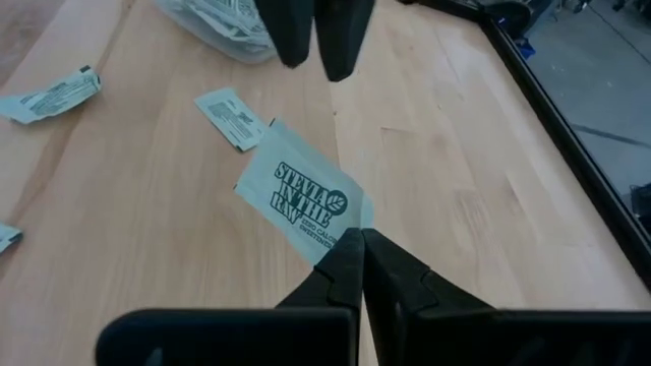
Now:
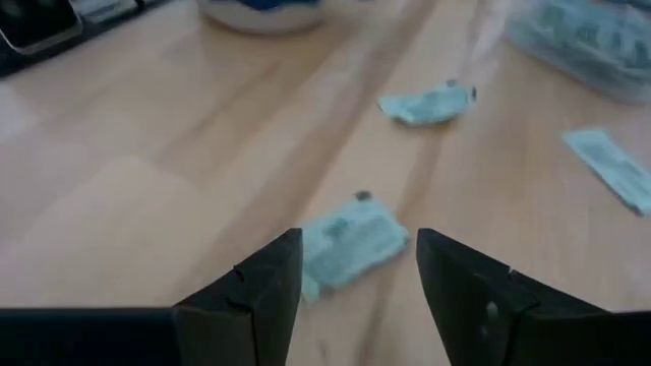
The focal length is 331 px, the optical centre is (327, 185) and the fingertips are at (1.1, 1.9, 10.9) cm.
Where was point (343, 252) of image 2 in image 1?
out of view
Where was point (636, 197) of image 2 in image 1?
[240, 140]
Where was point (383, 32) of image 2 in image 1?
[9, 16]
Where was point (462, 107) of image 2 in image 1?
[92, 92]
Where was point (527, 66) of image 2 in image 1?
[177, 33]
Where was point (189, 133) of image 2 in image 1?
out of view
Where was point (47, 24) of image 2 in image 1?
out of view
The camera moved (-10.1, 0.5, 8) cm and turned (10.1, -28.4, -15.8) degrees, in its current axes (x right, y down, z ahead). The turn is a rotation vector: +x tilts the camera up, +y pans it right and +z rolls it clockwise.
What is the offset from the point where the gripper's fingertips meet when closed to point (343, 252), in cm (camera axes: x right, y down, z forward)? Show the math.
Same point in image 1: out of view, so can't triangulate
Depth ≈ 13.2 cm
Right of the camera = (x - centre x) * depth / focal length = (343 - 327) * 13.2 / 331 = 0.6 cm
Down from the camera = (y - centre y) * depth / focal length = (252 - 185) * 13.2 / 331 = 2.7 cm
From the fingertips = (right, down, depth) - fingertips = (0.6, 2.7, 13.2) - (1.1, 1.9, 10.9) = (-0.5, 0.8, 2.3) cm
Between the fingers? no
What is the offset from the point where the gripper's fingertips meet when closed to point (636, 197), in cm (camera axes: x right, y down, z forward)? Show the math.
Same point in image 1: (240, 140)
Lens distortion: small
With the camera's turn undone = (240, 140) rotated by (-10.1, 28.4, 15.8) degrees = (413, 200)
Parallax in x = 413 - 636 = -223 px
Pixels from centre = 413 - 327 = 86 px
Depth = (focal length * move right - pixels from centre * move ahead) / parallax = (331 * (-10.1) - 86 * 8) / (-223) = (-3343.1 - 688) / (-223) = -4031.1 / (-223) = 18.1 cm
Right of the camera ≈ 17.1 cm
Down from the camera ≈ 0.7 cm
From the fingertips = (right, down, depth) - fingertips = (17.1, 0.7, 18.1) - (1.1, 1.9, 10.9) = (16.0, -1.2, 7.2) cm
Between the fingers? no
